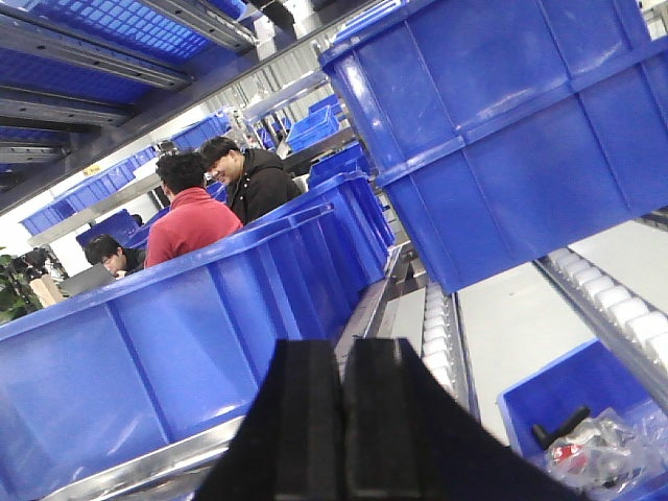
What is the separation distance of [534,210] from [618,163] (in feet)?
0.33

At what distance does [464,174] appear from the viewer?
0.61 metres

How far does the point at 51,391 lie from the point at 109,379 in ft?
0.23

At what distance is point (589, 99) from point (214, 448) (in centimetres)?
54.9

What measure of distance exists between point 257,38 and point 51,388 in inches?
29.57

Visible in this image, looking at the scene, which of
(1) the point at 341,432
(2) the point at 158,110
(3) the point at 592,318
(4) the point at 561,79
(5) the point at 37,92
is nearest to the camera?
(1) the point at 341,432

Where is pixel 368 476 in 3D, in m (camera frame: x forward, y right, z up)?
(0.074, 0.005, -0.034)

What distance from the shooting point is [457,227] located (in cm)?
62.2

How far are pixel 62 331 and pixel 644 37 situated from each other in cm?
69.5

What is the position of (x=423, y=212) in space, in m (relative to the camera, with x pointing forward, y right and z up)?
(0.625, 0.110, 0.031)

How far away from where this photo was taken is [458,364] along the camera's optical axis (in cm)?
53.5

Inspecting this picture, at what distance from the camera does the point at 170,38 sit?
0.90 metres

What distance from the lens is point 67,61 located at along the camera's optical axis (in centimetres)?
75.3

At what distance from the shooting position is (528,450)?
1136 millimetres

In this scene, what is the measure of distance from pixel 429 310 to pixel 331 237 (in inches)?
7.38

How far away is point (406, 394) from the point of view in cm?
9.2

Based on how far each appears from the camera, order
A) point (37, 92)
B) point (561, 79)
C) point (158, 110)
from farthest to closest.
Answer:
point (158, 110)
point (37, 92)
point (561, 79)

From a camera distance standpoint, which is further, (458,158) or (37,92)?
(37,92)

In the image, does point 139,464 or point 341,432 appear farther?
point 139,464

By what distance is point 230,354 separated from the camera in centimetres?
50.3

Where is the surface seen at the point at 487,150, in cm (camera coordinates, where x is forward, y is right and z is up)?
(59.6, 18.0, 10.1)

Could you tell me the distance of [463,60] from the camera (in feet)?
1.91

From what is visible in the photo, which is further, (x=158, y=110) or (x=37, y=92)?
(x=158, y=110)
